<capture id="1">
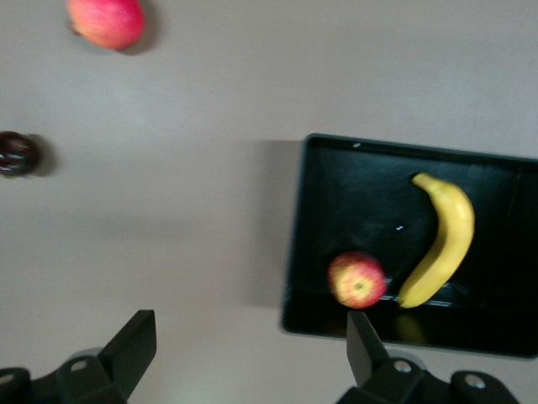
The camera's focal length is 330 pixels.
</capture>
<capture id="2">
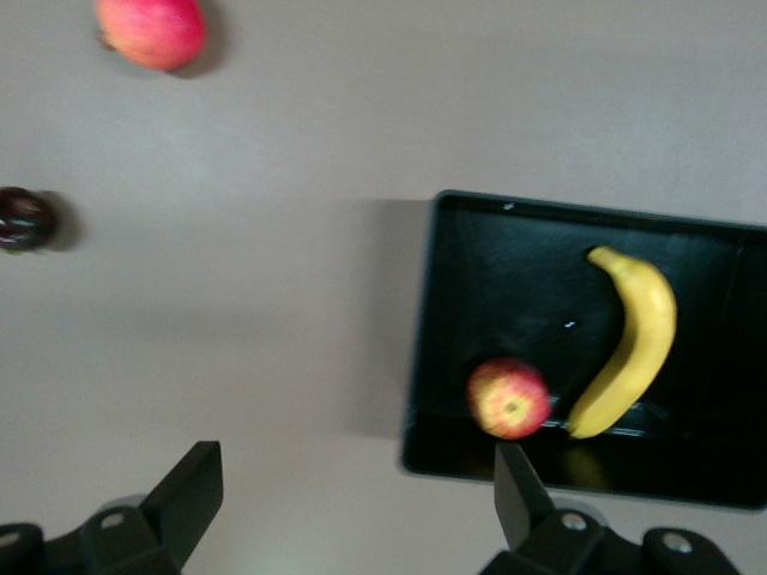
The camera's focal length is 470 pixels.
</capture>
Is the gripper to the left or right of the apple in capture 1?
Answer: left
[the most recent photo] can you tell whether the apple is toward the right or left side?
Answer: right
